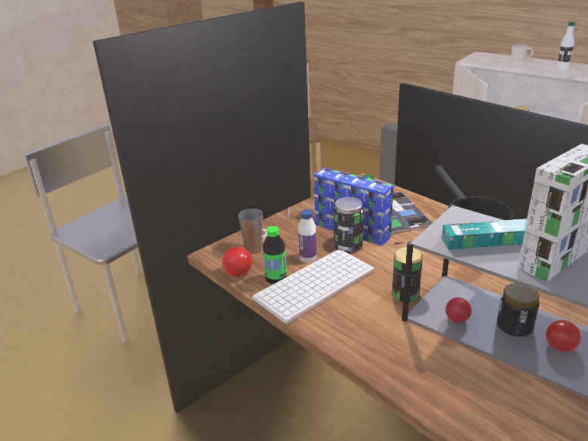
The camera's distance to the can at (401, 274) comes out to 1.28 m.
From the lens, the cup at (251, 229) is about 1.49 m away.
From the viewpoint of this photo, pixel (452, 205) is 1.30 m away.
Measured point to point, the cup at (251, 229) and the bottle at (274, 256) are 0.15 m apart.
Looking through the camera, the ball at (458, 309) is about 1.21 m away.
